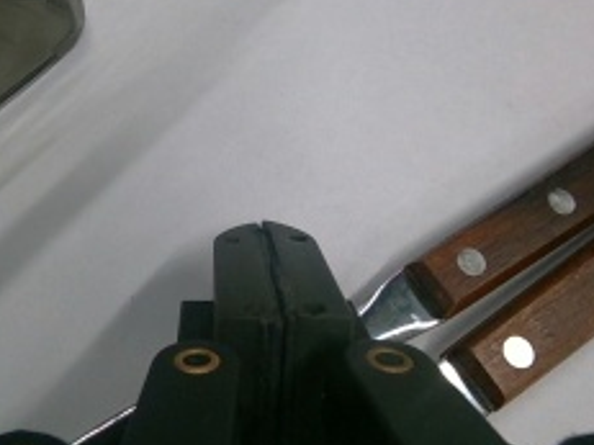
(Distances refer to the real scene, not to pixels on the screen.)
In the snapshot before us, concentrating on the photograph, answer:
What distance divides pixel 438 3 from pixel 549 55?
0.102ft

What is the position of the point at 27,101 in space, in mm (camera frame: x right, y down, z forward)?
(-62, -28, 120)

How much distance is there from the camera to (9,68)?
11.2 centimetres

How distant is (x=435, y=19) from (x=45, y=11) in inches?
3.88

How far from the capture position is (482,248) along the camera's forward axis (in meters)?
0.12

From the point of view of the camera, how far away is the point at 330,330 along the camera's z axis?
0.251ft

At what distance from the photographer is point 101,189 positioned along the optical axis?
116mm

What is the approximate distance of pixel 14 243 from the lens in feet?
0.35

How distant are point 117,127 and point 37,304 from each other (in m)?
0.04

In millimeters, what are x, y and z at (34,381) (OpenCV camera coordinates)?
(-49, 30, 98)

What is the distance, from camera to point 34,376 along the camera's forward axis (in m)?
0.10

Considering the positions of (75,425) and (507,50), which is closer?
(75,425)

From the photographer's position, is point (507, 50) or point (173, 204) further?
point (507, 50)

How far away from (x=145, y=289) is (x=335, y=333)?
48 mm

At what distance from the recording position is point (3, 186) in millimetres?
112

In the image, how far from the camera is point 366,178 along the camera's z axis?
0.13m

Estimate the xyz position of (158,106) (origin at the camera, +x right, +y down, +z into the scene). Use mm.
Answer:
(-32, -27, 127)

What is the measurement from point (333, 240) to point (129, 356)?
49 mm

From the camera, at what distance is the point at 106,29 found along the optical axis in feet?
0.43

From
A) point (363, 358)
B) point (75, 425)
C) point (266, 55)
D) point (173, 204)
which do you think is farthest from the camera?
point (266, 55)

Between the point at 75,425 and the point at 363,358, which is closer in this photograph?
the point at 363,358

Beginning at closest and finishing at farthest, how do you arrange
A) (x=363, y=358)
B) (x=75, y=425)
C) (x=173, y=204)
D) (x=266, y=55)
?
(x=363, y=358), (x=75, y=425), (x=173, y=204), (x=266, y=55)

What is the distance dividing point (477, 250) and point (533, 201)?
1.8 centimetres
